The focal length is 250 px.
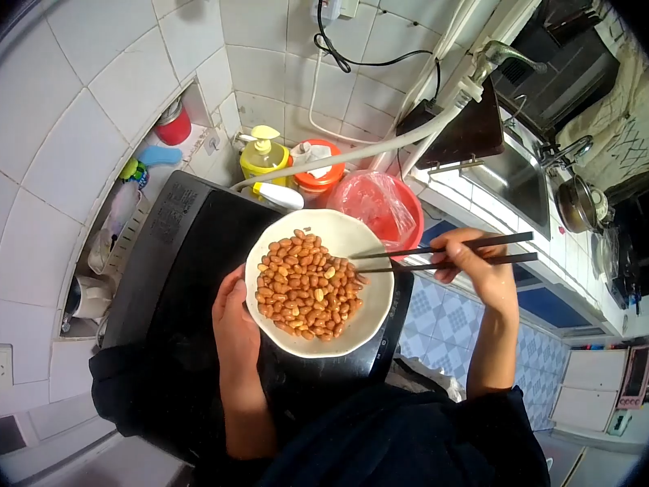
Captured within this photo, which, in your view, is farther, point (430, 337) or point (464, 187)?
point (430, 337)

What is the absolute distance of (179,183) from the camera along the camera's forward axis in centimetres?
38.1

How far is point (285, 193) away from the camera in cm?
45.8

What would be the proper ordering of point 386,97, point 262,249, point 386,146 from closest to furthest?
point 262,249 → point 386,146 → point 386,97

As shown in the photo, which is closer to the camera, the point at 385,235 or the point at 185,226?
the point at 185,226

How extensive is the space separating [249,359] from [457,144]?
23.67 inches

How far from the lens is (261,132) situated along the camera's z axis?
0.453m

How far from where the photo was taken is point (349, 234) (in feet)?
1.162

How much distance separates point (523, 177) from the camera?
800 millimetres

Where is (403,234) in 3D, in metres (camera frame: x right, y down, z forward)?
(0.185, -0.022, 0.564)

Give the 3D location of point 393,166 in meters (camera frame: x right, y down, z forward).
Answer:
(0.181, -0.200, 0.613)

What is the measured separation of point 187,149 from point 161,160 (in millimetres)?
71

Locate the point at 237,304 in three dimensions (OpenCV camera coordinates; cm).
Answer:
(-10.1, 7.0, 27.4)

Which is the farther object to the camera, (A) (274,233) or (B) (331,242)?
(B) (331,242)

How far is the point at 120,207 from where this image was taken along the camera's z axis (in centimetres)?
38.1

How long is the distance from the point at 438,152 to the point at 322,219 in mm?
406

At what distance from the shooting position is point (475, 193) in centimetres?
64.2

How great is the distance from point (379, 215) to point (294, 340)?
43.0 cm

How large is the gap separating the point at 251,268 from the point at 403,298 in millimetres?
281

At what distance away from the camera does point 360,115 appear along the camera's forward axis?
51.6cm

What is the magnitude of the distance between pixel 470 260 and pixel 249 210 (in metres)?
0.637

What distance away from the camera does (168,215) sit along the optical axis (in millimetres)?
368

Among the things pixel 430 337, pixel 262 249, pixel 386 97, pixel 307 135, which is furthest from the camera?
pixel 430 337
